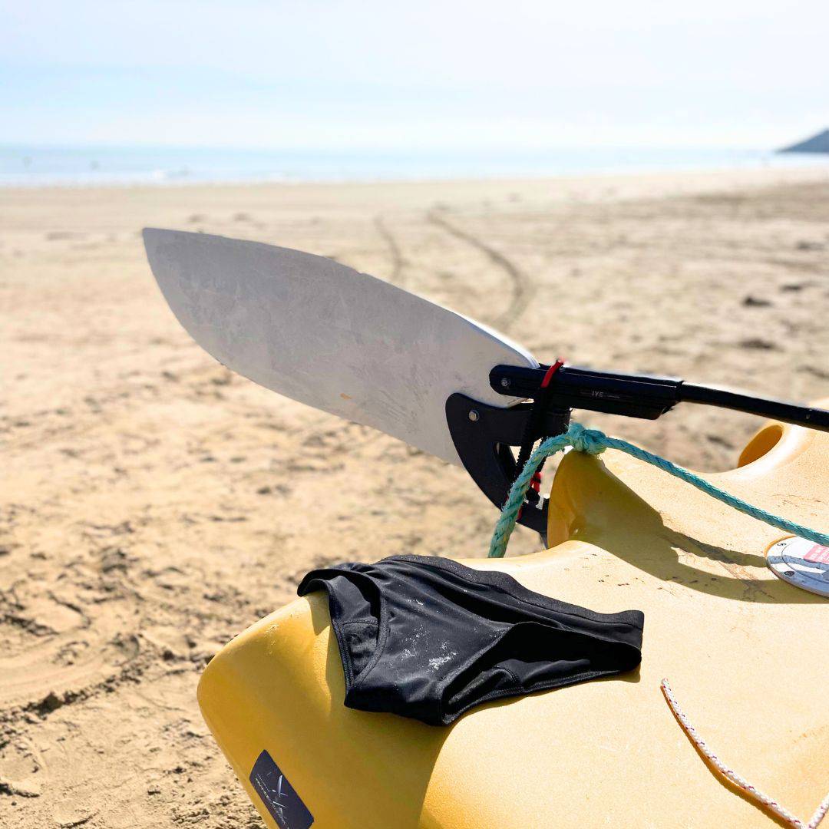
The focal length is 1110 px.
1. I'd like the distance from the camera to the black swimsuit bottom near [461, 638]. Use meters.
It's roughly 0.95 m from the lens.
